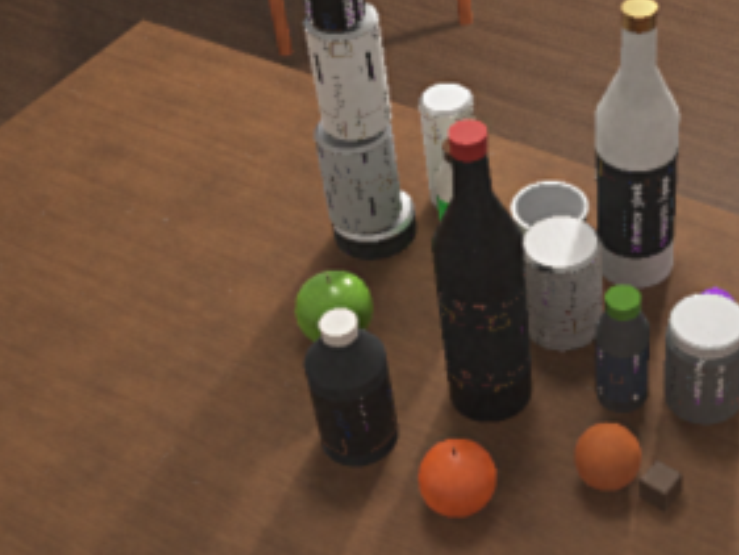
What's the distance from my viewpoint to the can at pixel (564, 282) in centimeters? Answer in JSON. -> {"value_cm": 119.3}
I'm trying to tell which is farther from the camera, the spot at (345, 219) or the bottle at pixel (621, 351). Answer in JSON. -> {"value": "spot at (345, 219)"}
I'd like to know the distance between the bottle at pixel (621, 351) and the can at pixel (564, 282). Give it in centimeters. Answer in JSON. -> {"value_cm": 8.8}
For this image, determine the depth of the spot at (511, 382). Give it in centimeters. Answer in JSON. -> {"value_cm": 118.2}
